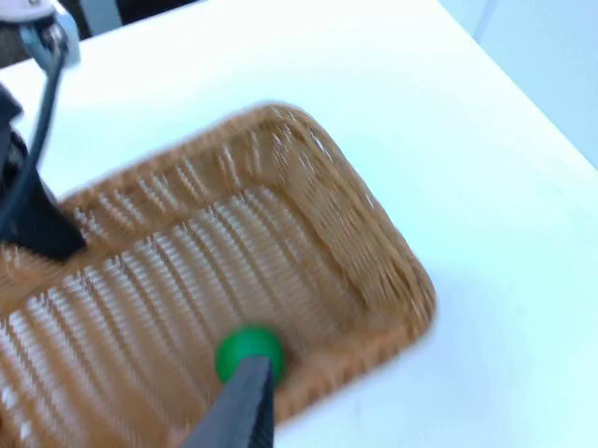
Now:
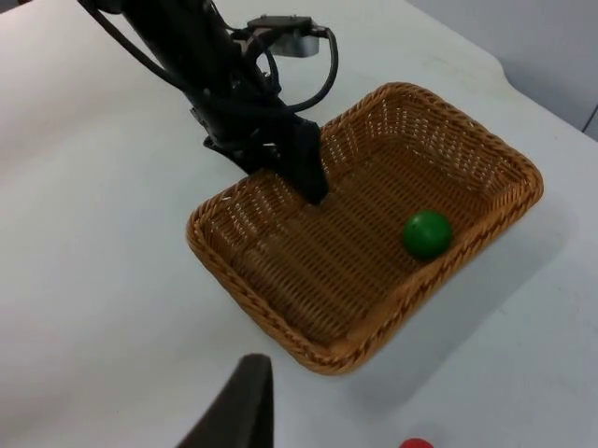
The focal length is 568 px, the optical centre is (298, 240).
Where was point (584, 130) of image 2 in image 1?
out of view
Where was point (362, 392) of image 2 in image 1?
out of view
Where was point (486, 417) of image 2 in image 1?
out of view
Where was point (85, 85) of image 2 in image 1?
[154, 143]
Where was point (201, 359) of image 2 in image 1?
out of view
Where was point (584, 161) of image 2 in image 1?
out of view
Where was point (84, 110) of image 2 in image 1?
hidden
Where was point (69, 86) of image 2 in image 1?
[137, 142]
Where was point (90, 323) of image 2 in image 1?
out of view
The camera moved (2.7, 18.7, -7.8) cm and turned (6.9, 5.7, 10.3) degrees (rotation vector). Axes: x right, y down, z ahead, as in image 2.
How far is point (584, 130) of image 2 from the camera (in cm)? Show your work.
Match in image 1: out of view, so can't triangulate
Estimated depth: about 69.0 cm
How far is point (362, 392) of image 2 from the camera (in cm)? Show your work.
Match in image 1: out of view, so can't triangulate
Estimated depth: about 47.3 cm
